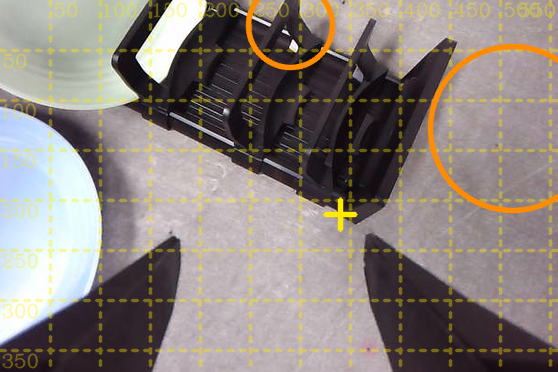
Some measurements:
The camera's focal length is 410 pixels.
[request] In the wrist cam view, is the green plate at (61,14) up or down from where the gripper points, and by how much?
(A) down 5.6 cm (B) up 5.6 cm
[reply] (B)
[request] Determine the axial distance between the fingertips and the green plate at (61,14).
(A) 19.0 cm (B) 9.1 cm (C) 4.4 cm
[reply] (A)
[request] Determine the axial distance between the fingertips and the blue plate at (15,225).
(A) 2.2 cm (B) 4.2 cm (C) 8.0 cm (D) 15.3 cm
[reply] (D)
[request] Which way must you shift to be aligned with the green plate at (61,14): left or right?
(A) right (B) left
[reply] (B)
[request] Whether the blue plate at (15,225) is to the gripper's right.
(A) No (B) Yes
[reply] (A)
